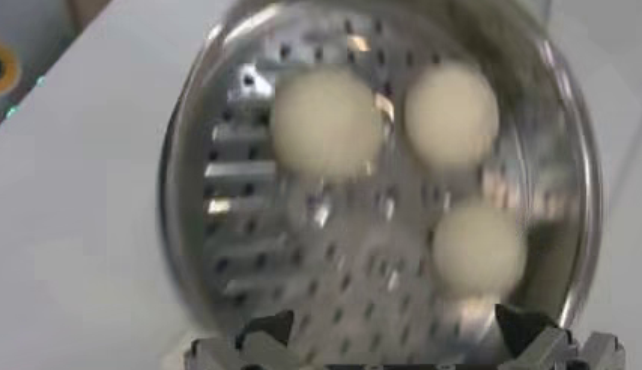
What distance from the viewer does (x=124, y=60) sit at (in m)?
0.46

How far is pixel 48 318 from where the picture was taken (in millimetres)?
419

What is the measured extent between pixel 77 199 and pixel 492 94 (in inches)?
13.74

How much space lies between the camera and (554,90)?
351 millimetres

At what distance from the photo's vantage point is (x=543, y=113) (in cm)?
36.4

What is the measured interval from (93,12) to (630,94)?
1091 millimetres

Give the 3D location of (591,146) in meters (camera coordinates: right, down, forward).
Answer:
(0.202, -0.029, 0.351)

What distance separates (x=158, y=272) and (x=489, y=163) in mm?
299

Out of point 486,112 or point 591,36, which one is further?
point 591,36

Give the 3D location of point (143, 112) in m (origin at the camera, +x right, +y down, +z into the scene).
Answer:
(-0.155, -0.064, 0.458)

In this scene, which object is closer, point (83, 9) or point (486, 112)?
point (486, 112)

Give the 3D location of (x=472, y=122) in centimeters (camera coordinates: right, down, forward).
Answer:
(11.2, -4.6, 35.6)

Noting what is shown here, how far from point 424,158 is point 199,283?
185mm

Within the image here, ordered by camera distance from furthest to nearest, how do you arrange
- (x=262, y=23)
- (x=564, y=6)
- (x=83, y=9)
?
(x=83, y=9)
(x=564, y=6)
(x=262, y=23)

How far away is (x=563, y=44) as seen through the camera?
630 millimetres

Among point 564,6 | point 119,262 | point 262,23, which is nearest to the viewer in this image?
point 262,23

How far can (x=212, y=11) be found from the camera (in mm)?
488

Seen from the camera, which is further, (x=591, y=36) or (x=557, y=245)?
(x=591, y=36)

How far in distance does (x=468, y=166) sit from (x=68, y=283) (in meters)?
0.34

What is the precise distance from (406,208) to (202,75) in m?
0.18

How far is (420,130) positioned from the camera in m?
0.36

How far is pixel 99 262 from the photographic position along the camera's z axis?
0.43m

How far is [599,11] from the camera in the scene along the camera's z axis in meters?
0.66
